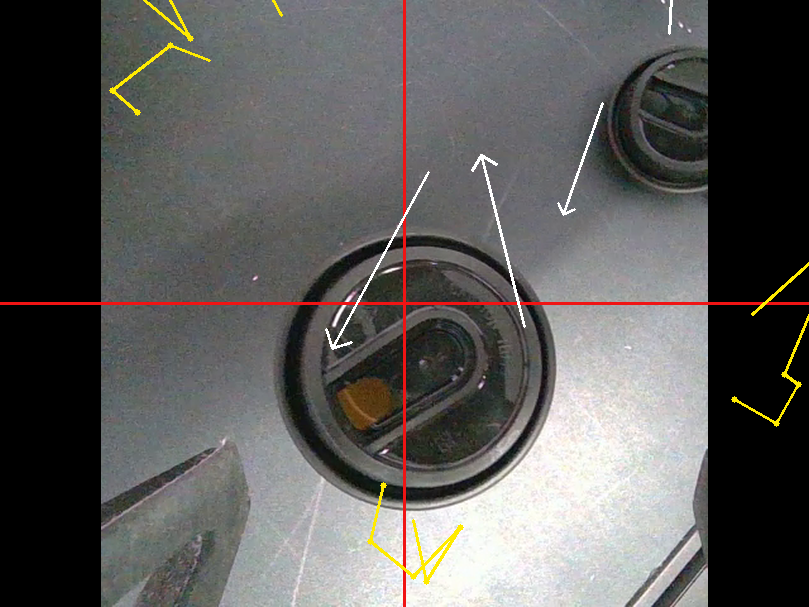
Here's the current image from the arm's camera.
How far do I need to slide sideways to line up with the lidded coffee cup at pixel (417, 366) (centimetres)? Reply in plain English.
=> Measured left/right from the fingertips, the lidded coffee cup at pixel (417, 366) sits 1.7 cm to the left.
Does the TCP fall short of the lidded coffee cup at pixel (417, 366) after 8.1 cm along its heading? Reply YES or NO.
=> NO
